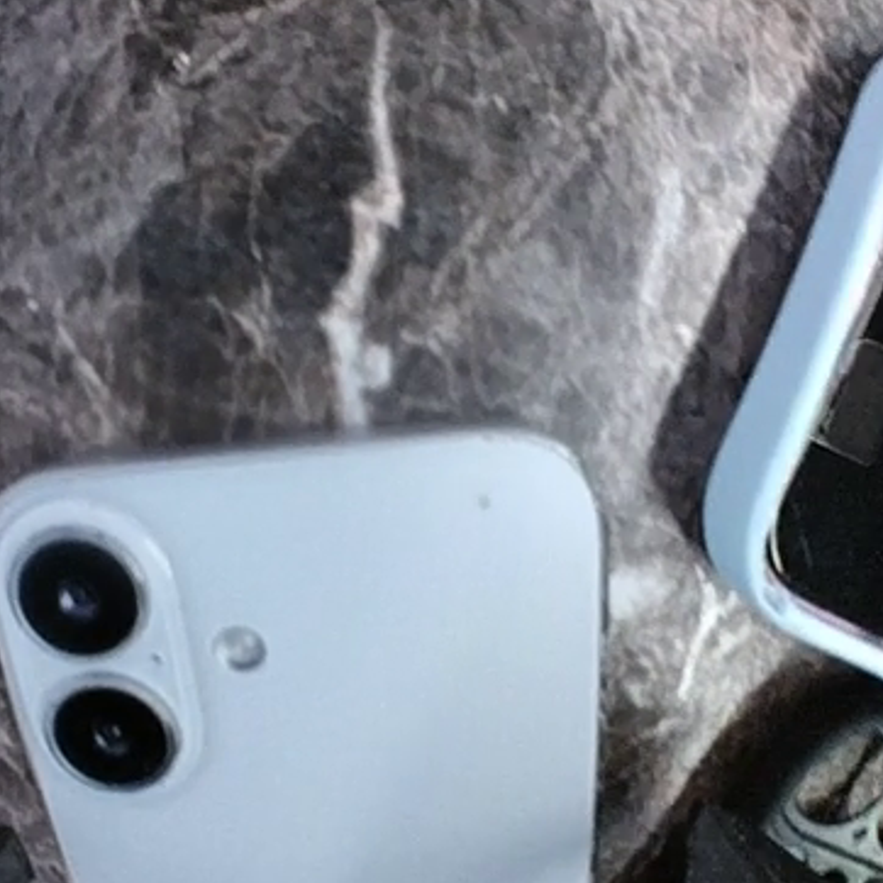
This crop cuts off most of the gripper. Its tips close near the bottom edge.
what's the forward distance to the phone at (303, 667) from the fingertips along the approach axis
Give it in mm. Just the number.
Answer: 9
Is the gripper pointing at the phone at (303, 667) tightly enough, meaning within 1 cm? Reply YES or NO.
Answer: NO
